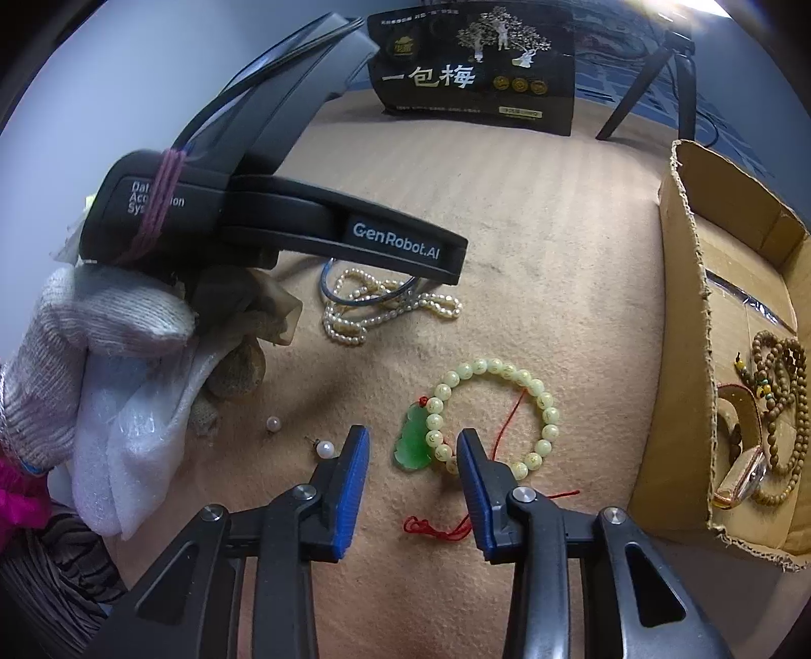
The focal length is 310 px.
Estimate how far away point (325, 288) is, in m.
0.189
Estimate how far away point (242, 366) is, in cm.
11.7
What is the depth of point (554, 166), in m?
0.214
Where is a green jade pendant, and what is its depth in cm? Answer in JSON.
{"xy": [413, 441], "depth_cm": 14.0}
